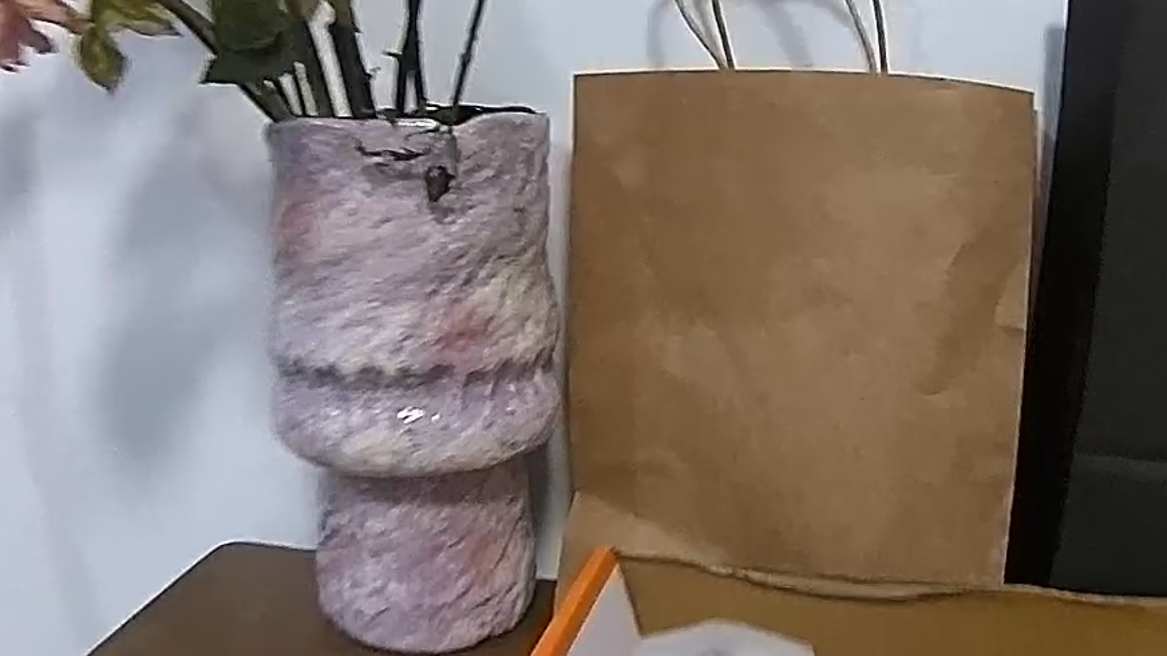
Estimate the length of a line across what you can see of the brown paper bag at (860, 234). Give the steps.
Real span ≈ 20.4 cm
Endpoints: (570, 212), (1027, 247)
Apparent span = √((1027 - 570)² + (247 - 212)²) = 458 px
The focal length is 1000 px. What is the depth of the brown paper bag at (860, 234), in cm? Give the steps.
Depth = focal length × real span / apparent span = 1000 × 20.4 / 458 = 44.5 cm
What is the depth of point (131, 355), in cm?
55.2
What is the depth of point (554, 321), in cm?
44.3
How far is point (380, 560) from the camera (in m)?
0.432
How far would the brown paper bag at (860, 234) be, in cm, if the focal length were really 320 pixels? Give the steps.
Depth = focal length × real span / apparent span = 320 × 20.4 / 458 = 14.3 cm
